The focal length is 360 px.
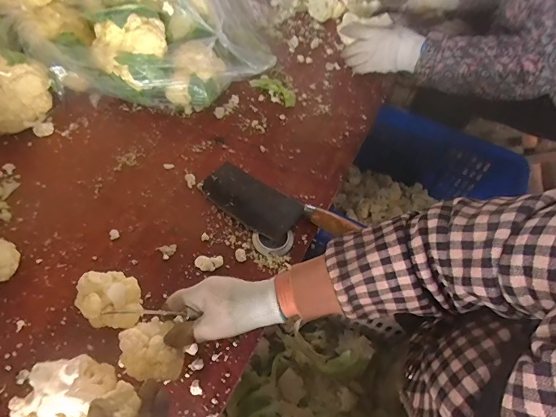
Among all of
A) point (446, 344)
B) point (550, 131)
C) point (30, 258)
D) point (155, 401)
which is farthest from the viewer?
point (550, 131)

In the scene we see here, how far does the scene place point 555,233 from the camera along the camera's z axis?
0.803 ft

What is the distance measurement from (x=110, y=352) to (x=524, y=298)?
18.13 inches

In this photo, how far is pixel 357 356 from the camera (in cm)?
61.9

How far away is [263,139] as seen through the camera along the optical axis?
0.70 meters

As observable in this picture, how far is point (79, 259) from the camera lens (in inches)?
20.96

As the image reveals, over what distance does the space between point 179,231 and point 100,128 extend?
27.6 cm

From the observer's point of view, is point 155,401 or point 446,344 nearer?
point 446,344

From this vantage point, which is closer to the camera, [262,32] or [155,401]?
[155,401]

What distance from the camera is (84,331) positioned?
47.8 cm

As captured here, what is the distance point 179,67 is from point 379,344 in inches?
24.31

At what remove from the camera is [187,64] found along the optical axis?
66.1 cm

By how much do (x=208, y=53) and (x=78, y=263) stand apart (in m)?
0.42

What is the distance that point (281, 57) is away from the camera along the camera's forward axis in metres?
0.86

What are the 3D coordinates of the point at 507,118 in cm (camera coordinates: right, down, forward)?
(50.6, -19.9, 80.3)

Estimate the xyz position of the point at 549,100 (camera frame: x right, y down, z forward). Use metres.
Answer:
(0.534, -0.211, 0.716)

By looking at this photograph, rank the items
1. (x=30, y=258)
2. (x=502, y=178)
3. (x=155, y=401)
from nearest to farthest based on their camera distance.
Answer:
(x=155, y=401) → (x=30, y=258) → (x=502, y=178)

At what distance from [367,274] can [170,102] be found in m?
0.53

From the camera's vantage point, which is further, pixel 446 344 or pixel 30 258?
pixel 30 258

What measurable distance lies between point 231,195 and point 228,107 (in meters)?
0.23

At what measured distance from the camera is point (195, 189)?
2.027 ft

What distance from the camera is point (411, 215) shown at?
394 millimetres

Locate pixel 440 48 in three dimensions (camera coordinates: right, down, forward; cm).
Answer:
(32.2, -31.9, 72.4)
